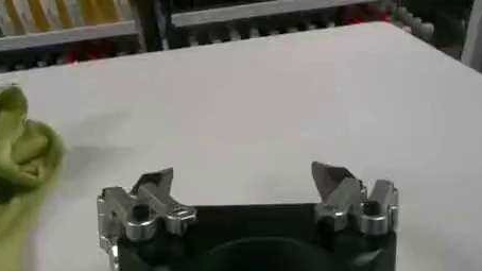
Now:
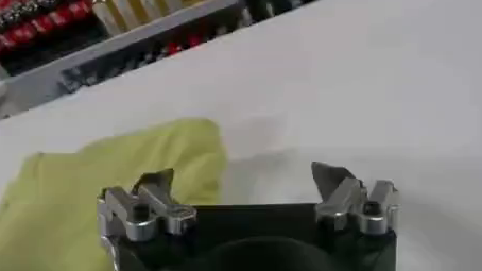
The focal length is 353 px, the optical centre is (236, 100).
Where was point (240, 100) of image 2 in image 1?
[94, 113]
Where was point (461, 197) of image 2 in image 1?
[206, 192]
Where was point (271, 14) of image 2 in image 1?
[165, 49]
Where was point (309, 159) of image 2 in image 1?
[125, 161]
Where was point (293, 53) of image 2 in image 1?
[151, 84]
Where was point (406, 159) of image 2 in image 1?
[187, 168]
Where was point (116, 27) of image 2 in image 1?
[11, 27]
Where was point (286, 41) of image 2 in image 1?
[150, 74]
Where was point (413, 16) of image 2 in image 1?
[243, 74]
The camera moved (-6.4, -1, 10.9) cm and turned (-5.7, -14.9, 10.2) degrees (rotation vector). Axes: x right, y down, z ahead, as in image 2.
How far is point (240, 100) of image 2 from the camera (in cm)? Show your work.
Match in image 1: (94, 113)
Lens distortion: small
With the camera's turn undone = (94, 113) rotated by (5.7, 14.9, -10.2) degrees = (193, 94)
Shift in x = 193 - 240 = -47 px
Pixels from centre = 193 - 236 = -43 px
Depth = (focal length · move right - pixels from centre · move ahead) / shift = (353 · (-6.4) - (-43) · 10.9) / (-47) = (-2259.2 - (-468.7)) / (-47) = -1790.5 / (-47) = 38.1 cm
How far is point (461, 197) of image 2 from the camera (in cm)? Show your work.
Match in image 1: (206, 192)
Lens distortion: small
With the camera's turn undone = (206, 192) rotated by (5.7, 14.9, -10.2) degrees = (312, 152)
Shift in x = 312 - 461 = -149 px
Pixels from centre = 312 - 236 = 76 px
Depth = (focal length · move right - pixels from centre · move ahead) / shift = (353 · (-6.4) - 76 · 10.9) / (-149) = (-2259.2 - 828.4) / (-149) = -3087.6 / (-149) = 20.7 cm
